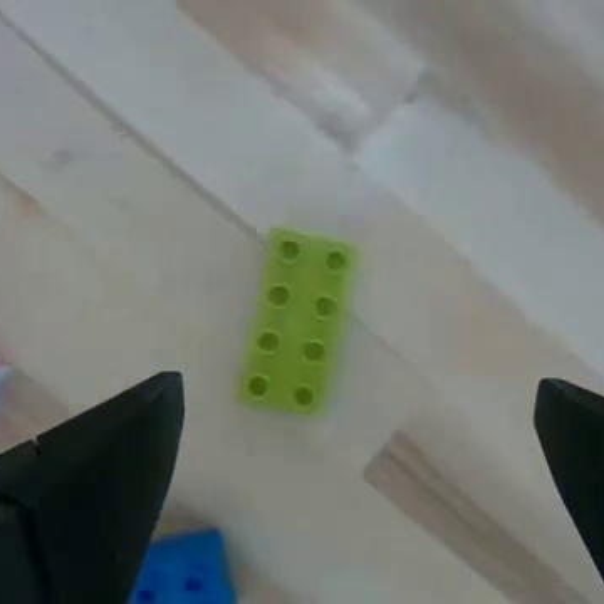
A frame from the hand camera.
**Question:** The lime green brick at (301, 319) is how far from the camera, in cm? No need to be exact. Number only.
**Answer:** 20

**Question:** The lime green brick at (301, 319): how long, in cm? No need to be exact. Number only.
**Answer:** 7

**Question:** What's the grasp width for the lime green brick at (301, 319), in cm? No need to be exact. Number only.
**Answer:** 3

